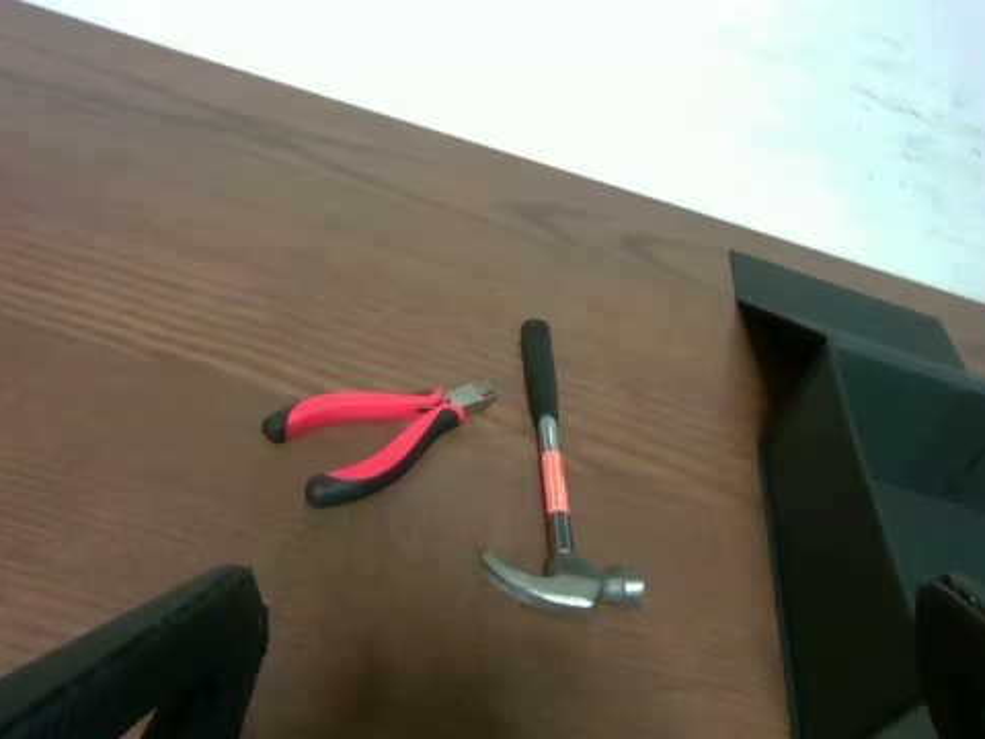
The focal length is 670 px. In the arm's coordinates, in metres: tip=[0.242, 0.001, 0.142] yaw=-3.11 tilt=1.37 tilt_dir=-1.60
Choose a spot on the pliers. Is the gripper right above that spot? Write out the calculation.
Pliers: at (343, 485)
Where the gripper would land: below the picture
Error right in the picture ~ -0.061 m
Error up in the picture ~ 0.130 m
Picture right, in the arm's axes = (cos(yaw), sin(yaw)) = (cos(-3.11), sin(-3.11)) = (-1.000, -0.032)
Picture up, in the arm's axes = (-sin(yaw), cos(yaw)) = (0.032, -1.000)
Move = error right * picture right + error up * picture up = -0.061 * (-1.000, -0.032) + 0.130 * (0.032, -1.000) = (0.065, -0.128) m
New position = tip + move = (0.242, 0.001) + (0.065, -0.128) = (0.307, -0.127) m
Distance to move = sqrt(0.065**2 + (-0.128)**2) = 0.144 m
Lined up (within 0.02 m)? 0.144 >= 0.02, so no
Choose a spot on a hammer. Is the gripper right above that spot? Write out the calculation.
Hammer: at (575, 586)
Where the gripper would land: below the picture
Error right in the picture ~ 0.038 m
Error up in the picture ~ 0.103 m
Picture right, in the arm's axes = (cos(yaw), sin(yaw)) = (cos(-3.11), sin(-3.11)) = (-1.000, -0.032)
Picture up, in the arm's axes = (-sin(yaw), cos(yaw)) = (0.032, -1.000)
Move = error right * picture right + error up * picture up = 0.038 * (-1.000, -0.032) + 0.103 * (0.032, -1.000) = (-0.035, -0.104) m
New position = tip + move = (0.242, 0.001) + (-0.035, -0.104) = (0.207, -0.103) m
Distance to move = sqrt((-0.035)**2 + (-0.104)**2) = 0.110 m
Lined up (within 0.02 m)? 0.110 >= 0.02, so no
